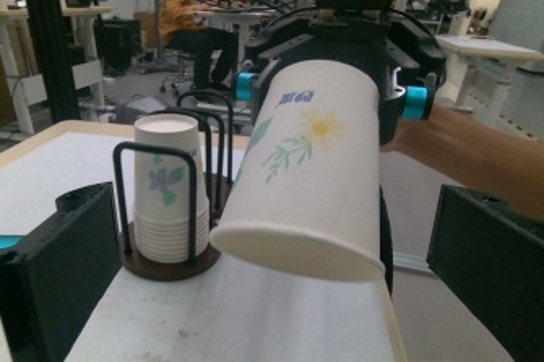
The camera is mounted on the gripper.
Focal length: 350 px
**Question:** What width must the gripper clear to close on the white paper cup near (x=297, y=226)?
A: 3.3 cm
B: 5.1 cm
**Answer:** B

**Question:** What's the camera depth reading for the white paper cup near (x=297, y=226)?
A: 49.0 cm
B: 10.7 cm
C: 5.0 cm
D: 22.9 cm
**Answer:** B

